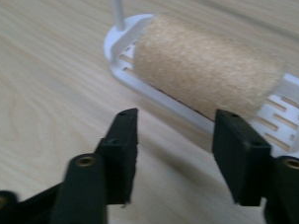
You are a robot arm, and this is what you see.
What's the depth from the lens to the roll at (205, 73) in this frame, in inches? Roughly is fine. 4 inches
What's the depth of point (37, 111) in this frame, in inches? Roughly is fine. 6 inches
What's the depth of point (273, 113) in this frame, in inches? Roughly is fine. 6 inches
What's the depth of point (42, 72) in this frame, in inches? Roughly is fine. 7 inches
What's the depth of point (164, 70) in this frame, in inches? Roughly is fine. 5 inches
